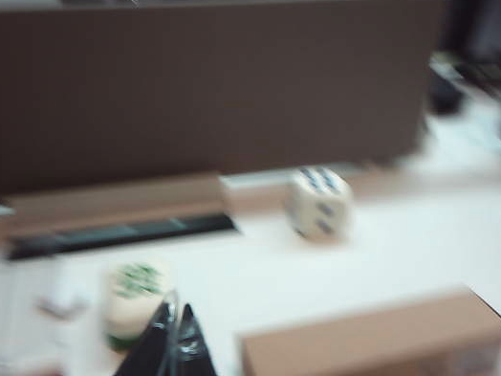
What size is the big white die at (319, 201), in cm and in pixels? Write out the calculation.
Real size: about 11.5 cm
Edge pixels: (319, 167), (319, 238)
Size in the image = 238 - 167 = 71 px
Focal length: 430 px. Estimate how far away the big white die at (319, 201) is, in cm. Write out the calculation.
Distance from the camera = focal length * real size / size in the image = 430 * 11.5 / 71 = 69.6 cm
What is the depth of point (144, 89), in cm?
70.2
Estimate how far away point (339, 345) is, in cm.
44.4
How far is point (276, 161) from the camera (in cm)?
82.7
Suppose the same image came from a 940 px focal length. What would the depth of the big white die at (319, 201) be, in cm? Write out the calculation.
Distance from the camera = focal length * real size / size in the image = 940 * 11.5 / 71 = 152.3 cm
